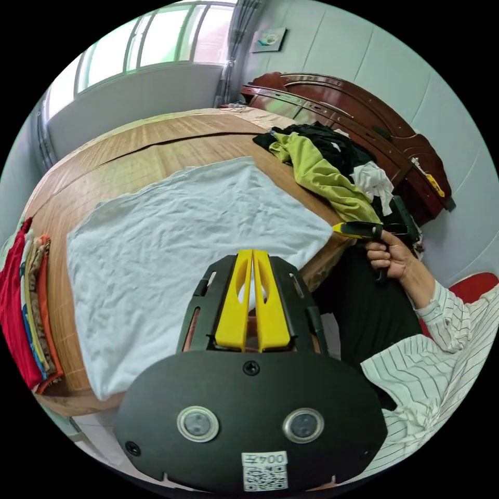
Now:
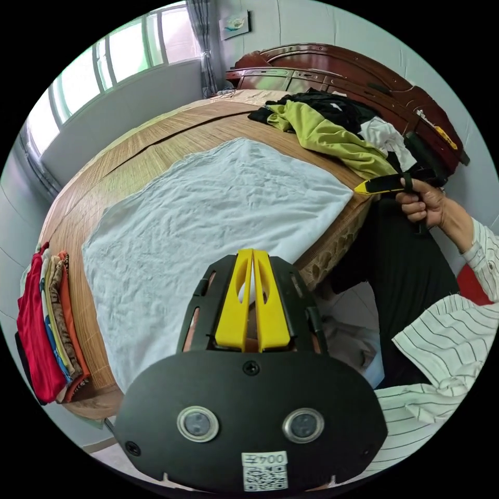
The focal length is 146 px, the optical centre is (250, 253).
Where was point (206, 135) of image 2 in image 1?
[210, 150]
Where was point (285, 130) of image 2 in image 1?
[283, 161]
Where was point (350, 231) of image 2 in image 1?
[325, 268]
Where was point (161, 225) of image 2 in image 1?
[153, 236]
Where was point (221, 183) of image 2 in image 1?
[217, 205]
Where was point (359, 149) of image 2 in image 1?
[347, 194]
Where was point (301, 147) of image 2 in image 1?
[295, 183]
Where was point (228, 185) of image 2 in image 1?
[223, 209]
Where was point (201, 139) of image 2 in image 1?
[204, 152]
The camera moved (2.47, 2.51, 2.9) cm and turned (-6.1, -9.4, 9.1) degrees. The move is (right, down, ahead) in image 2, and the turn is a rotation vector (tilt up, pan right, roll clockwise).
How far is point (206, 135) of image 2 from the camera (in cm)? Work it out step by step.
Match in image 1: (210, 150)
Lens distortion: too large to triangulate
Depth: about 57.9 cm
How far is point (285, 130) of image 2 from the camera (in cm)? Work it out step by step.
Match in image 1: (283, 161)
Lens distortion: too large to triangulate
Depth: about 57.2 cm
